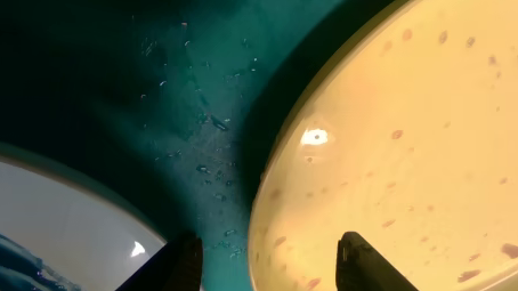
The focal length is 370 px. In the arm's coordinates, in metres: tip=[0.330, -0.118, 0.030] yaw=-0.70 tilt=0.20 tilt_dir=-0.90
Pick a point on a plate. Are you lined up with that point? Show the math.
Plate: pixel (452, 152)
Where the gripper would land: (252, 188)
Gap right in the image ≈ 0.075 m
Gap up in the image ≈ 0.001 m
Image right, in the arm's axes = (cos(yaw), sin(yaw)) = (cos(-0.70), sin(-0.70)) = (0.765, -0.644)
Image up, in the arm's axes = (-sin(yaw), cos(yaw)) = (0.644, 0.765)
Move = gap right × image right + gap up × image up = 0.075 × (0.765, -0.644) + 0.001 × (0.644, 0.765) = (0.058, -0.048) m
Goal = tip + move = (0.330, -0.118) + (0.058, -0.048) = (0.388, -0.166) m
Distance to move = √(0.058² + (-0.048)²) = 0.075 m
Lined up (within 0.02 m)? 0.075 ≥ 0.02, so no
